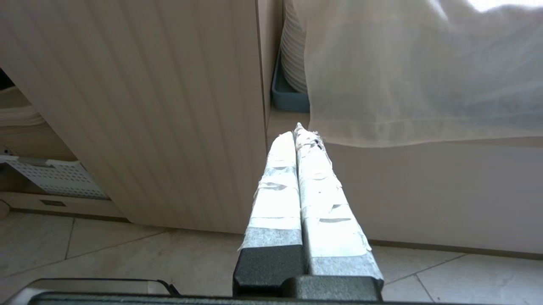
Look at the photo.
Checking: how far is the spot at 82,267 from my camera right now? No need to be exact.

73 cm

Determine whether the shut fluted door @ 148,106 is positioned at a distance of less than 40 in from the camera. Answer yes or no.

yes

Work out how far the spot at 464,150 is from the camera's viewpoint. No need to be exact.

43 cm

